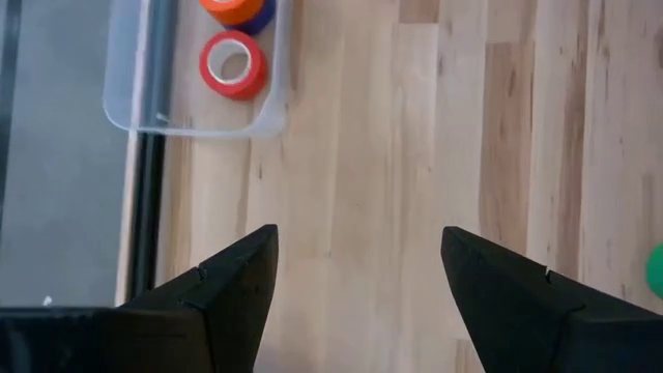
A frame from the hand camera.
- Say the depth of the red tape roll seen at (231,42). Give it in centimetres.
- 32.1 centimeters.
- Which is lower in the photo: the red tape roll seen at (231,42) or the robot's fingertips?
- The robot's fingertips.
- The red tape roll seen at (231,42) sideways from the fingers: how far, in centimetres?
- 10.9 centimeters to the left.
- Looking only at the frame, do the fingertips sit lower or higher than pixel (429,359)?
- Higher.
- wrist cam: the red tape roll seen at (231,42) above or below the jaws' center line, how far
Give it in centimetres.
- 7.8 centimeters up.
